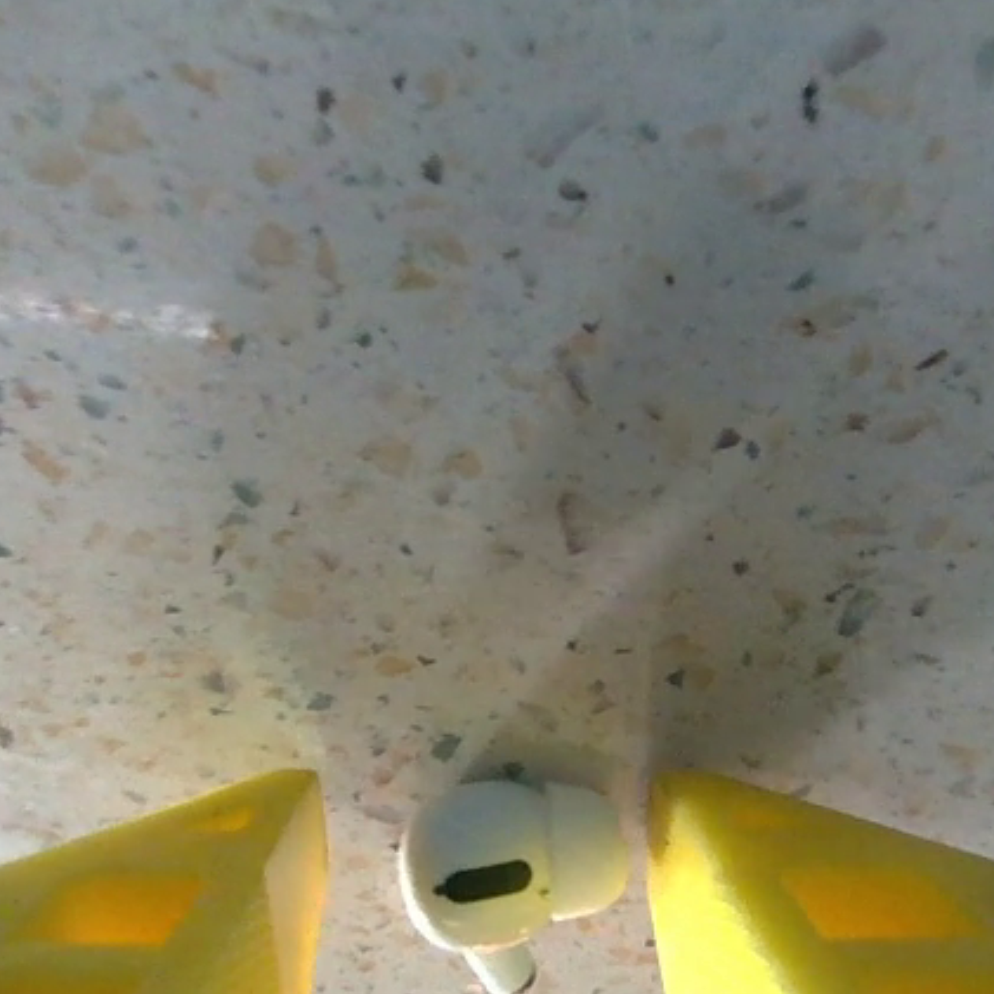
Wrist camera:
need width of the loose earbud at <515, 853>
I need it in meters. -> About 0.021 m.
